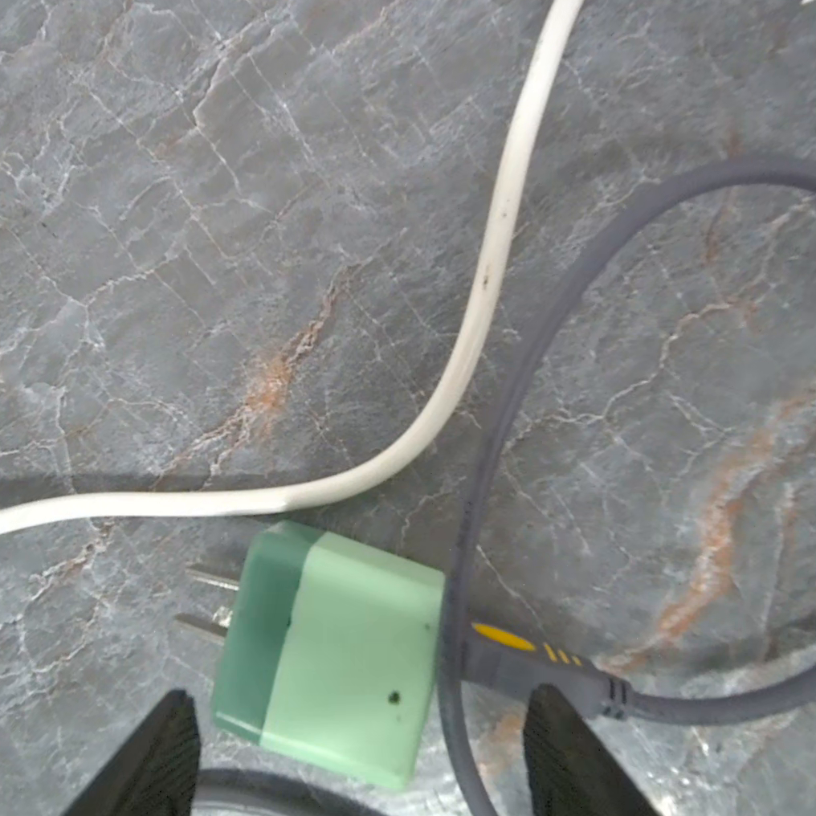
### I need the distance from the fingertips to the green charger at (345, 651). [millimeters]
16 mm

